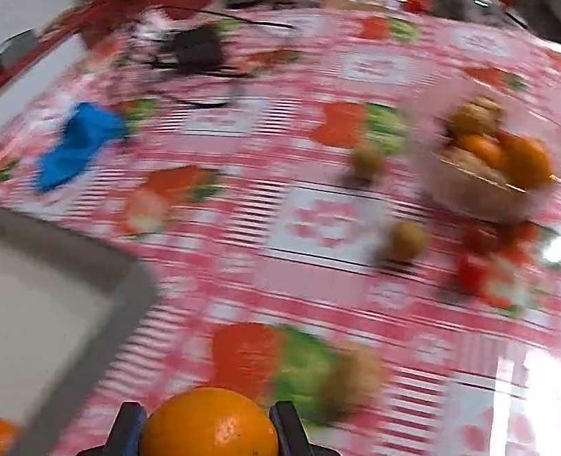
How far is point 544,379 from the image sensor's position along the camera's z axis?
18.4 centimetres

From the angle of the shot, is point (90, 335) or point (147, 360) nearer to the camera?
point (90, 335)

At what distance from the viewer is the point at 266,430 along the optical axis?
0.095 meters

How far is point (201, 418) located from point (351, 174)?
0.242m

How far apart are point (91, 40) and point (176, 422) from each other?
7.697 ft

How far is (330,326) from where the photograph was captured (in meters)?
0.223

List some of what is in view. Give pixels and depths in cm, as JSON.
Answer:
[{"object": "tray", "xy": [37, 301], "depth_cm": 25.6}, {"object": "blue cloth", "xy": [82, 141], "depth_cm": 37.4}, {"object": "large orange", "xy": [208, 451], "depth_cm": 8.5}, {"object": "walnut-like fruit", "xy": [356, 376], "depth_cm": 17.7}]

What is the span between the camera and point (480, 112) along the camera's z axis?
10.63 inches

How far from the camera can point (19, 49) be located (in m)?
1.646

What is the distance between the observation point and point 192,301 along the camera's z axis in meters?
0.245

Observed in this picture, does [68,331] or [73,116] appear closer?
[68,331]

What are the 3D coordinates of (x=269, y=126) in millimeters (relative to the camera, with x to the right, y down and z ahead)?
(-7, -88, 363)

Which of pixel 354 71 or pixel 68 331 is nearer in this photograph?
pixel 68 331

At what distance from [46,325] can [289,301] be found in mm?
157

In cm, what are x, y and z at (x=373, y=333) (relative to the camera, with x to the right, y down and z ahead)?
(5.0, 5.4, 21.7)

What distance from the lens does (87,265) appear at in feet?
0.865

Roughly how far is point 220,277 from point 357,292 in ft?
0.270

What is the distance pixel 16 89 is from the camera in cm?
158.6
